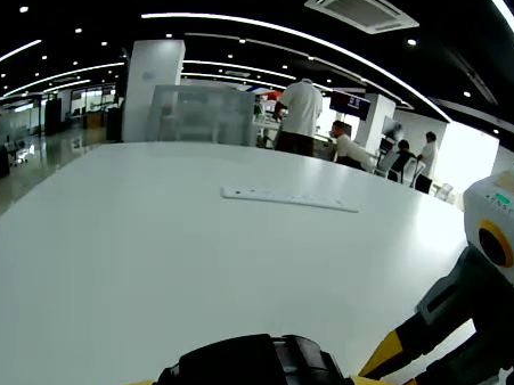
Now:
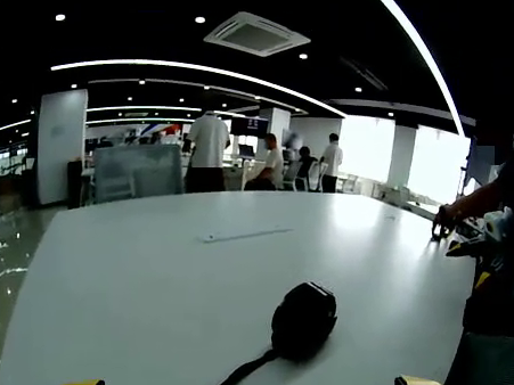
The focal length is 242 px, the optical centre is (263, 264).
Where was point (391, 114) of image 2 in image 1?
[496, 132]
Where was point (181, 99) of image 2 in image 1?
[284, 66]
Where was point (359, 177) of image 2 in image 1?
[454, 189]
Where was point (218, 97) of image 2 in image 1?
[323, 71]
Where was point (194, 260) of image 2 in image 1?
[187, 215]
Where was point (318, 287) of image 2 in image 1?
[299, 363]
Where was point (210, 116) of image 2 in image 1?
[306, 84]
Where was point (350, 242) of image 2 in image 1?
[432, 252]
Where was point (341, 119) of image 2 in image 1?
[445, 122]
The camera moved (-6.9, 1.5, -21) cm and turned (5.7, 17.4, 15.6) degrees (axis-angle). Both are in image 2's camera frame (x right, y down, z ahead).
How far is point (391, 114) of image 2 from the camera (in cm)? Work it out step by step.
In image 1: (496, 132)
Lens distortion: too large to triangulate
Depth by eye: about 460.7 cm
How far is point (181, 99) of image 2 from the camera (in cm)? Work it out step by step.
In image 1: (284, 66)
Lens distortion: too large to triangulate
Depth by eye: about 521.2 cm
